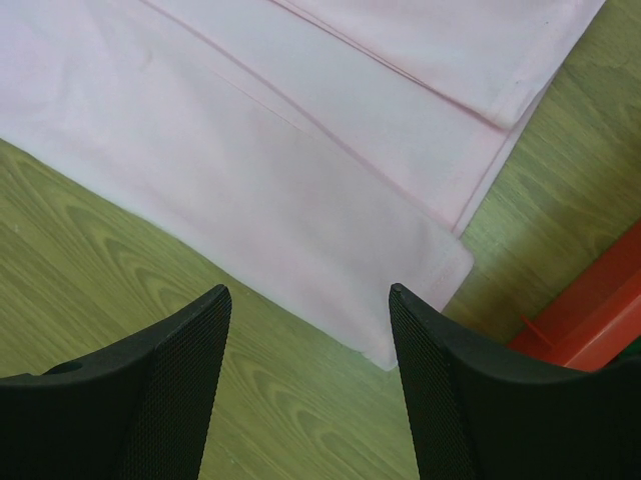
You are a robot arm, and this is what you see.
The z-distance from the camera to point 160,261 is 10.5 inches.
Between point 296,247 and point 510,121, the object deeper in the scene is point 296,247.
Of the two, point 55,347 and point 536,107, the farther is point 55,347.
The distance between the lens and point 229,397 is 11.0 inches.
